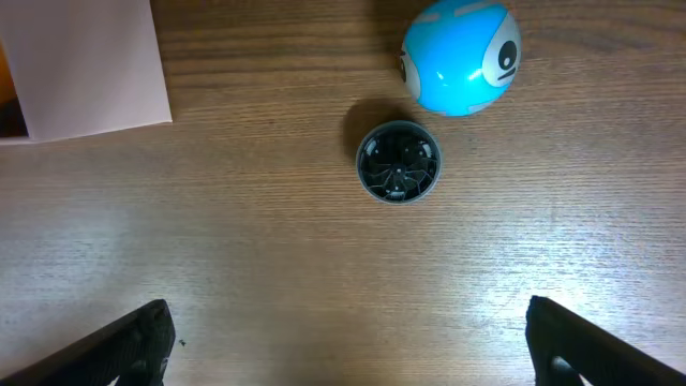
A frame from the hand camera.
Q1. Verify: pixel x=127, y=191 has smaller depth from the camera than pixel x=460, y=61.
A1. no

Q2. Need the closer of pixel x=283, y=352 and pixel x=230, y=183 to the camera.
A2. Pixel x=230, y=183 is nearer.

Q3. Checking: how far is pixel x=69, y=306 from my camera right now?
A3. 310mm.

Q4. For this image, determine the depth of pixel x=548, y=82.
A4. Estimated at 213mm.

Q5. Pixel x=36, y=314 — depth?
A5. About 317mm.

